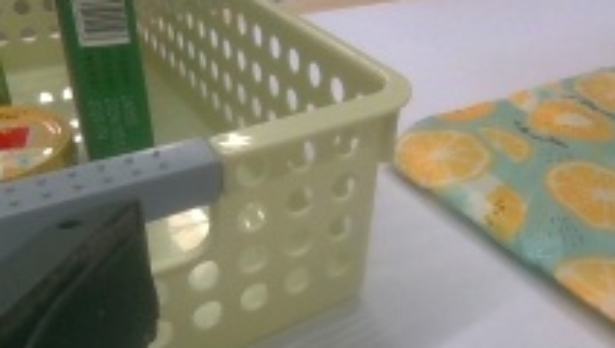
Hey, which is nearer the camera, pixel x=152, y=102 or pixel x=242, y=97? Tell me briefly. Pixel x=242, y=97 is nearer the lens.
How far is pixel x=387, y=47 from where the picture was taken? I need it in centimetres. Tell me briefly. It's about 43.9 cm away.
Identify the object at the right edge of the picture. It is a flat teal item, possibly fabric, with an orange-slice print.
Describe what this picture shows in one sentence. A pale yellow-green plastic basket with round holes and a grey handle holds a green box and a round container on a white surface, next to a teal item printed with orange slices.
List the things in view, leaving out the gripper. Perforated basket, green box, round container, citrus-print item, white surface
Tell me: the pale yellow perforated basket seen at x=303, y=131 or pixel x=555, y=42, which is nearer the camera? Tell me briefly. Should be the pale yellow perforated basket seen at x=303, y=131.
